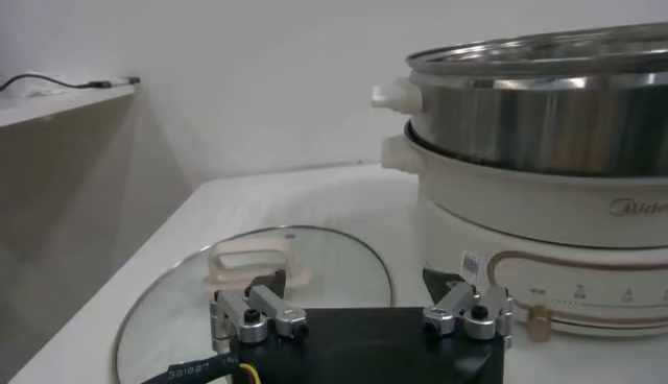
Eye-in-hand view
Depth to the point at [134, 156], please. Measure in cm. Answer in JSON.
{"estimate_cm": 71.5}

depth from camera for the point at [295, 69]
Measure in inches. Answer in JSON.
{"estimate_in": 25.1}

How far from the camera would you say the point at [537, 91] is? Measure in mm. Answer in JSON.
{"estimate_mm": 211}

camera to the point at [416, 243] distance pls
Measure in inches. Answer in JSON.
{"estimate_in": 17.1}

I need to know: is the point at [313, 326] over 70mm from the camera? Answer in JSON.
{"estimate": true}

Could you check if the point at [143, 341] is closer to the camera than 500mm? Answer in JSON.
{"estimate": true}

